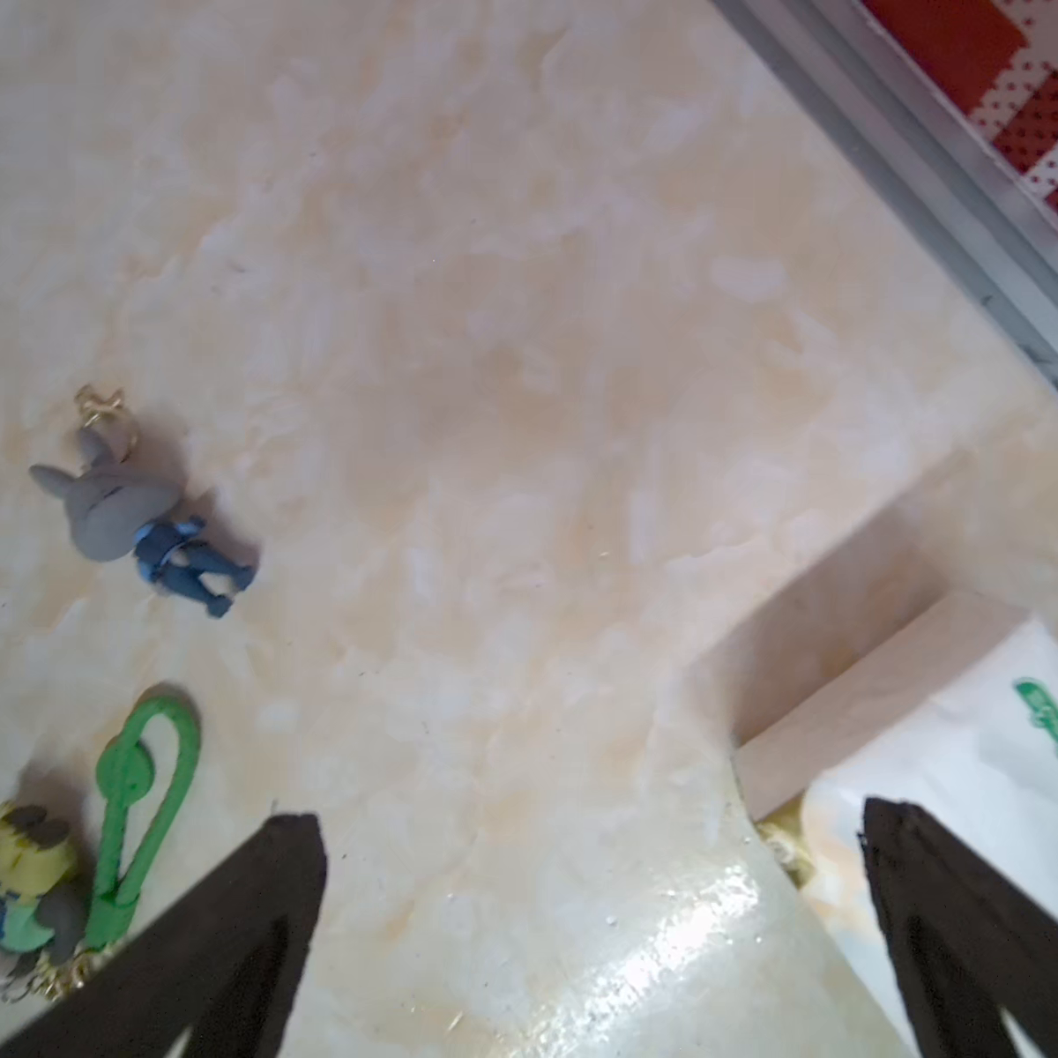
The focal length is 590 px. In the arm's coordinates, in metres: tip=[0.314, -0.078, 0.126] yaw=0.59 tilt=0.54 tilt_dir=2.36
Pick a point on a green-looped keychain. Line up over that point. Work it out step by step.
Green-looped keychain: pixel (128, 765)
Spot straight below the gripper: (632, 698)
Offset right in the image ≈ -0.193 m
Offset up in the image ≈ -0.030 m
Image right, in the arm's axes = (cos(yaw), sin(yaw)) = (cos(0.59), sin(0.59)) = (0.831, 0.556)
Image up, in the arm's axes = (-sin(yaw), cos(yaw)) = (-0.556, 0.831)
Move = offset right * image right + offset up * image up = -0.193 * (0.831, 0.556) + (-0.030) * (-0.556, 0.831) = (-0.144, -0.132) m
New position = tip + move = (0.314, -0.078) + (-0.144, -0.132) = (0.170, -0.210) m
Length of the move = sqrt((-0.144)^2 + (-0.132)^2) = 0.195 m
Lined up already (within 0.02 m)? 0.195 >= 0.02, so no
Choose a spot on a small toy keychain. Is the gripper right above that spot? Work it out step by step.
Small toy keychain: pixel (116, 501)
Spot straight below the gripper: (632, 698)
Offset right in the image ≈ -0.176 m
Offset up in the image ≈ 0.062 m
Image right, in the arm's axes = (cos(yaw), sin(yaw)) = (cos(0.59), sin(0.59)) = (0.831, 0.556)
Image up, in the arm's axes = (-sin(yaw), cos(yaw)) = (-0.556, 0.831)
Move = offset right * image right + offset up * image up = -0.176 * (0.831, 0.556) + 0.062 * (-0.556, 0.831) = (-0.181, -0.046) m
New position = tip + move = (0.314, -0.078) + (-0.181, -0.046) = (0.133, -0.124) m
Length of the move = sqrt((-0.181)^2 + (-0.046)^2) = 0.187 m
Lined up (within 0.02 m)? 0.187 >= 0.02, so no
